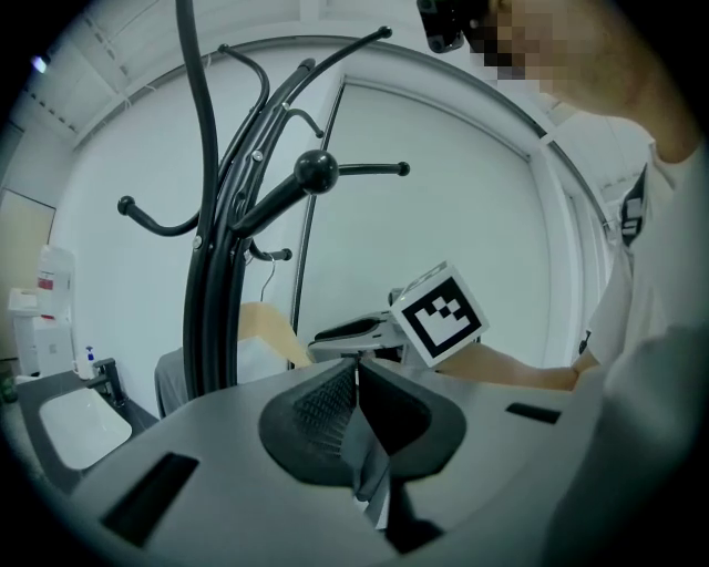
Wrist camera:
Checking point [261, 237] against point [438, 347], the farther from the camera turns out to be point [261, 237].
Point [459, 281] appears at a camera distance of one hundred twenty-seven millimetres.
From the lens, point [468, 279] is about six hundred thirty-four millimetres away.
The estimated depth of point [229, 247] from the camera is one hundred thirty-four millimetres.
